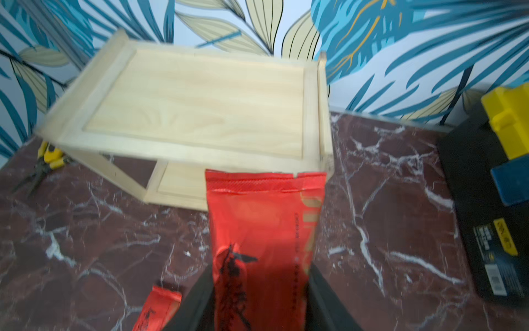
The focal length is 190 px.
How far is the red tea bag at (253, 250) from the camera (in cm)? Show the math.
Physical size ≈ 4.2 cm
Opposite edges: (212, 250), (312, 252)
Apparent size = sqrt((312 - 212)^2 + (252 - 250)^2) = 100 px
Distance from the camera = focal length * physical size / apparent size = 190 * 4.2 / 100 = 8.0 cm
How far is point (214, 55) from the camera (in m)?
0.279
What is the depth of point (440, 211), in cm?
40.6
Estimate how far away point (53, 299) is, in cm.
31.4
